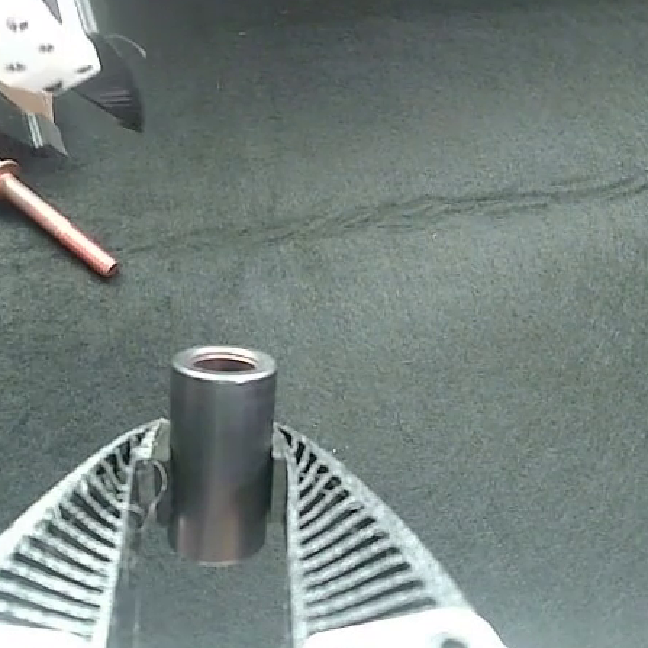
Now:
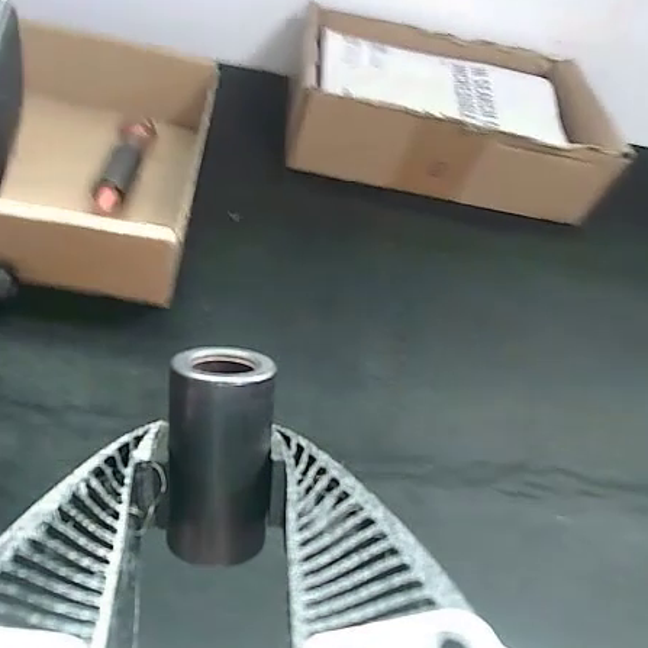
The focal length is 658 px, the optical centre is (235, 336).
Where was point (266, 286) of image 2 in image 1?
[148, 102]
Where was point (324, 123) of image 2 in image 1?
out of view
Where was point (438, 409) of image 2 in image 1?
[321, 176]
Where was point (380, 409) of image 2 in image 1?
[270, 188]
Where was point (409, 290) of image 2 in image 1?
[283, 74]
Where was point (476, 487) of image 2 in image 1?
[359, 233]
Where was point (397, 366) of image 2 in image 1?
[281, 146]
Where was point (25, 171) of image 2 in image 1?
out of view
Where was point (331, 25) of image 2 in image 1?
out of view
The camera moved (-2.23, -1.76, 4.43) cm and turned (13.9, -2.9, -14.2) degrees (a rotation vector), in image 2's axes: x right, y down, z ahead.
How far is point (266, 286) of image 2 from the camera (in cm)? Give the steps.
Same point in image 1: (148, 102)
Lens distortion: small
Without the rotation = (148, 102) rotated by (-13.9, 2.9, 14.2) degrees = (223, 261)
Shift in x = 223 - 266 = -43 px
Pixels from centre = 223 - 235 = -12 px
Depth = (focal length · move right - pixels from centre · move ahead) / shift = (658 · (-2.23) - (-12) · 4.43) / (-43) = (-1467.34 - (-53.16)) / (-43) = -1414.18 / (-43) = 32.9 cm
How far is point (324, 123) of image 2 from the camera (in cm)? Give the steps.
Same point in image 1: out of view, so can't triangulate
Depth by eye ≈ 37.2 cm
